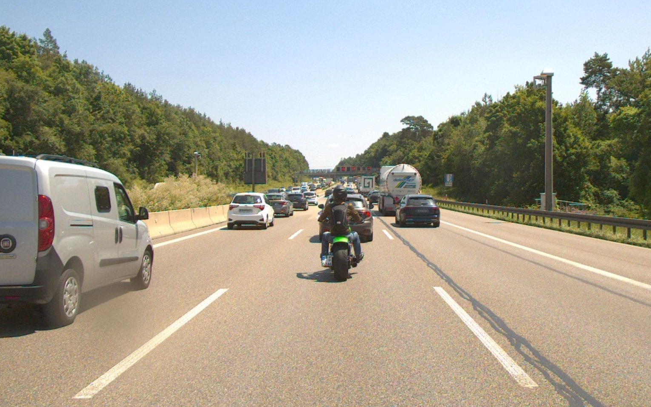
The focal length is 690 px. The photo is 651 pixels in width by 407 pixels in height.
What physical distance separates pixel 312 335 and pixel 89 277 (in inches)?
121

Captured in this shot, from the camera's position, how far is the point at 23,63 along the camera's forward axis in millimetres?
80156

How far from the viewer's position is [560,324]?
8136mm

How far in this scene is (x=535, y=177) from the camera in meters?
68.9

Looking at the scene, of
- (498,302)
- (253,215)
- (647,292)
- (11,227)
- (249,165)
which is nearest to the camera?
(11,227)

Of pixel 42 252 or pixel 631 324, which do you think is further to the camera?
pixel 631 324

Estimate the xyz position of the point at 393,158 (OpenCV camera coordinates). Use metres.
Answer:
(4.59, -2.90, 45.65)

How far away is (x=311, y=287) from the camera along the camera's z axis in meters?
11.3

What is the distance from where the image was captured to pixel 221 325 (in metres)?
8.07

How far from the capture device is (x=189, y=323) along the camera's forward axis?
815 cm

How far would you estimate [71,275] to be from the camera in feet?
26.9

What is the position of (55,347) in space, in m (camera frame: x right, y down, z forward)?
(-2.68, 1.37, 7.00)

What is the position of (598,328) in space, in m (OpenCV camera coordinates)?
(3.17, 1.39, 7.85)

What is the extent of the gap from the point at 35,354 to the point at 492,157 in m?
74.8

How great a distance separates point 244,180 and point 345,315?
48.5 metres

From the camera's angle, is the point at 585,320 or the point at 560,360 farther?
the point at 585,320

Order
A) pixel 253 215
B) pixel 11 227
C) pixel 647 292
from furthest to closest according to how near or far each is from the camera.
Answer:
pixel 253 215 > pixel 647 292 > pixel 11 227

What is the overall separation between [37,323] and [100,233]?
1.73 meters

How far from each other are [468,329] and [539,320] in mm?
1161

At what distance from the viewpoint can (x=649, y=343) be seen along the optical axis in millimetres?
7049

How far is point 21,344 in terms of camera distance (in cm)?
712

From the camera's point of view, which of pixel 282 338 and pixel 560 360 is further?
pixel 282 338

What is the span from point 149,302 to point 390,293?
3.55 meters
